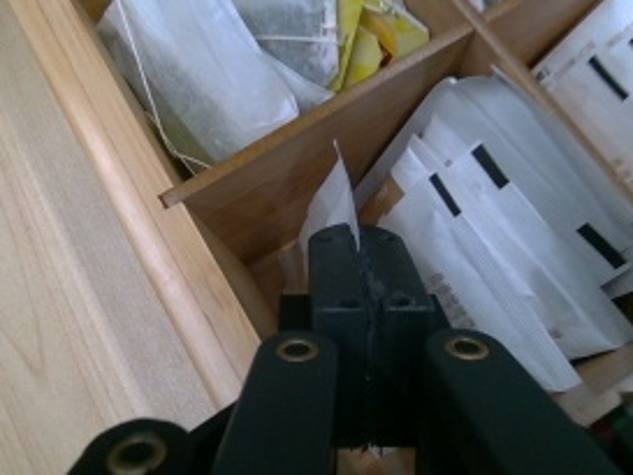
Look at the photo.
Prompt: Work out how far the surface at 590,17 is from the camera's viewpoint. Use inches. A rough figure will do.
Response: 5in

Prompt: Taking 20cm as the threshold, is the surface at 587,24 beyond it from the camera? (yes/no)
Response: no

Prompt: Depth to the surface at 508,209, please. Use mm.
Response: 103mm

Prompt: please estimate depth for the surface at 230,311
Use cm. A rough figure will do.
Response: 9cm

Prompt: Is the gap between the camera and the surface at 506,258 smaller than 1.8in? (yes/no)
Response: no

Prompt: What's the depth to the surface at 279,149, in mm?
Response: 98mm

